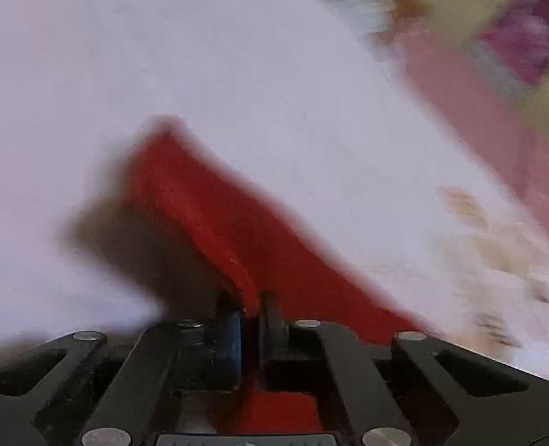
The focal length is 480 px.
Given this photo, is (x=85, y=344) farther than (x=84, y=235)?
No

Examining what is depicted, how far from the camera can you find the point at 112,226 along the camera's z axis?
133mm

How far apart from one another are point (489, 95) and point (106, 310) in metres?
1.895

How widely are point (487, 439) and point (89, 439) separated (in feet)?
0.195

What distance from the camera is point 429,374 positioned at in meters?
0.082

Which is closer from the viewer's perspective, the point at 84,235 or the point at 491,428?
the point at 491,428

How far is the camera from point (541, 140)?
5.464 ft

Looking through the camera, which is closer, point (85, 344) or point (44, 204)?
point (85, 344)

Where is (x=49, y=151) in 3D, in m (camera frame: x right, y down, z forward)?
(-0.072, -0.023, 0.141)

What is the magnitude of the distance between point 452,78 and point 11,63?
163.9cm

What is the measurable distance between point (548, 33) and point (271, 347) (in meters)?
2.502

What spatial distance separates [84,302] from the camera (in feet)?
0.401

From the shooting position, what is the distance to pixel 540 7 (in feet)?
6.321

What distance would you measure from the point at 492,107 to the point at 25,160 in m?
1.782

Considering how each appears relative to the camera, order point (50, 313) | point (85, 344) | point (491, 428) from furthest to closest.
point (50, 313)
point (85, 344)
point (491, 428)

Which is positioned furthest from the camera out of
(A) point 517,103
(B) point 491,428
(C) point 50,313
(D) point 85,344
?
(A) point 517,103

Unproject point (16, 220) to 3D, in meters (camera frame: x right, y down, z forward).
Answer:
(-0.073, 0.000, 0.122)

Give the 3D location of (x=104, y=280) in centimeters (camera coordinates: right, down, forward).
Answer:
(-4.7, 1.7, 12.7)

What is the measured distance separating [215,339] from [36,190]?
0.237 ft

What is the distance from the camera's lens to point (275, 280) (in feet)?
0.499

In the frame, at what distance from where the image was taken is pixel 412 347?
9.4 centimetres

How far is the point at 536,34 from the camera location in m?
2.000

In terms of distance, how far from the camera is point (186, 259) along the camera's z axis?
13.9 centimetres
